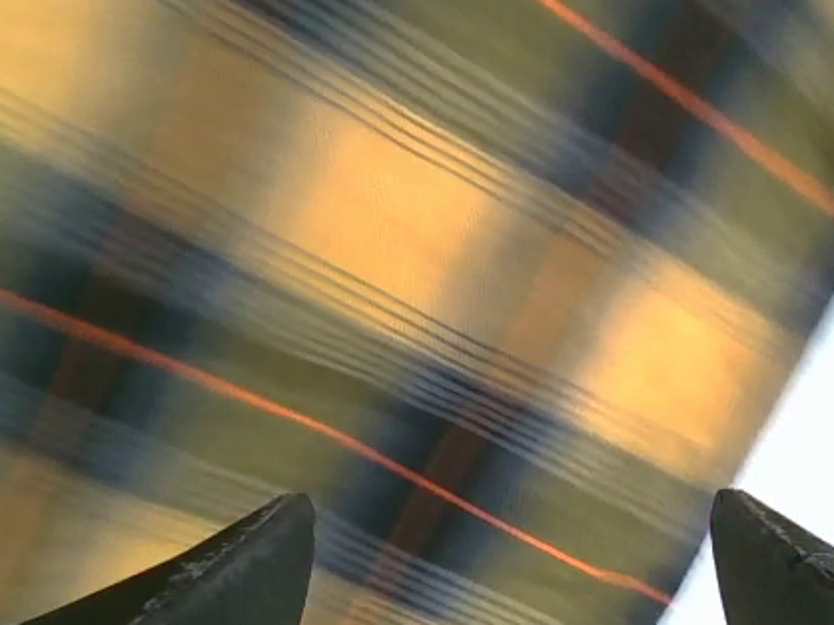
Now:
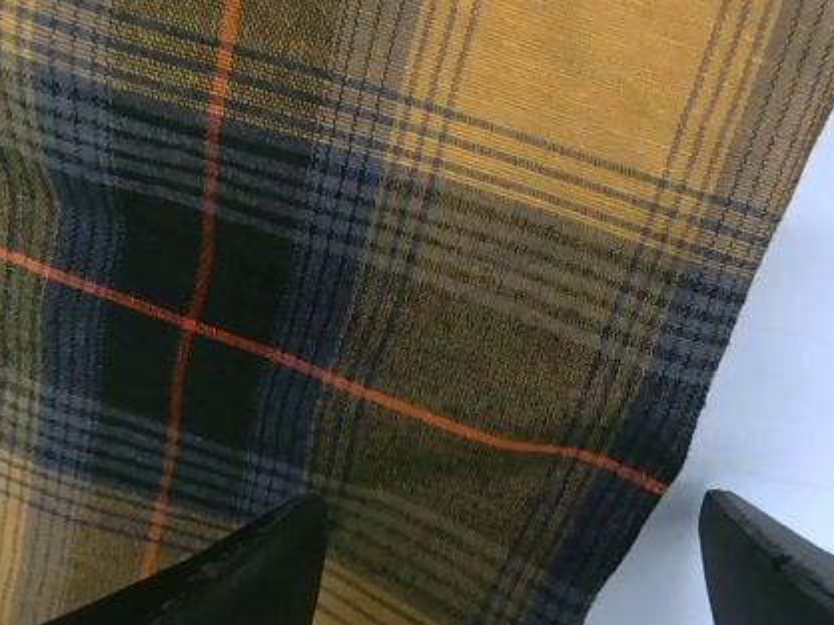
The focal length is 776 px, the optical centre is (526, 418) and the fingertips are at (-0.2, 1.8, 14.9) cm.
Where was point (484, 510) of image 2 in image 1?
[562, 608]
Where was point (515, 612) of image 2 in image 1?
out of view
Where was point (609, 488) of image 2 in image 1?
[645, 601]
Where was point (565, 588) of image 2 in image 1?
out of view
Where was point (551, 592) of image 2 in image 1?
out of view
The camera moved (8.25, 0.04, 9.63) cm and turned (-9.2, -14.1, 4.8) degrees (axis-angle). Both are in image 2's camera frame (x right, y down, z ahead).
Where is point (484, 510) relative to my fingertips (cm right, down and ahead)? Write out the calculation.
Match in image 1: (562, 608)
Lens distortion: small
Without the rotation = (562, 608) rotated by (9.2, 14.1, -4.8) degrees = (767, 473)
Shift in x = 767 - 484 = 283 px
Pixels from centre = 767 - 526 = 241 px
Depth = (focal length × move right - pixels from centre × move ahead) / shift = (776 × 8.25 - 241 × 9.63) / 283 = (6402 - 2320.83) / 283 = 4081.17 / 283 = 14.4 cm
Right of the camera = (x - centre x) × depth / focal length = (484 - 526) × 14.4 / 776 = -0.8 cm
Down from the camera = (y - centre y) × depth / focal length = (510 - 418) × 14.4 / 776 = 1.7 cm
From the fingertips = (right, down, depth) - fingertips = (-0.8, 1.7, 14.4) - (-0.2, 1.8, 14.9) = (-0.6, -0.1, -0.5) cm
Between the fingers? yes
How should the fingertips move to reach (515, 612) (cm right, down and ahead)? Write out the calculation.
Match in image 1: out of view, so can't triangulate
Depth by eye ≈ 14.9 cm
Right of the camera = (x - centre x) × depth / focal length = (515 - 526) × 14.9 / 776 = -0.2 cm
Down from the camera = (y - centre y) × depth / focal length = (612 - 418) × 14.9 / 776 = 3.7 cm
From the fingertips = (right, down, depth) - fingertips = (-0.2, 3.7, 14.9) - (-0.2, 1.8, 14.9) = (0.0, 1.9, 0.0) cm
Between the fingers? maybe
